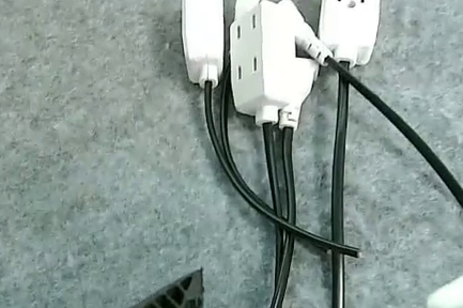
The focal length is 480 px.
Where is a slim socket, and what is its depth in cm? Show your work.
Pixel: (202, 24)
Edges: (181, 31), (224, 31)
Size in the image = 224 - 181 = 43 px
True size ≈ 2.1 cm
Distance = focal length * true size / size in the image = 480 * 2.1 / 43 = 23.4 cm
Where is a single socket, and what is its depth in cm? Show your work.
Pixel: (351, 13)
Edges: (320, 16), (379, 20)
Size in the image = sqrt((379 - 320)^2 + (20 - 16)^2) = 59 px
True size ≈ 3.0 cm
Distance = focal length * true size / size in the image = 480 * 3.0 / 59 = 24.4 cm
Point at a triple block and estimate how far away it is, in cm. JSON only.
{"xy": [267, 56], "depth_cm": 22.2}
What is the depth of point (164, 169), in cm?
23.9
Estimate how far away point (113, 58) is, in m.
0.270
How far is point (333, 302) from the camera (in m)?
0.206
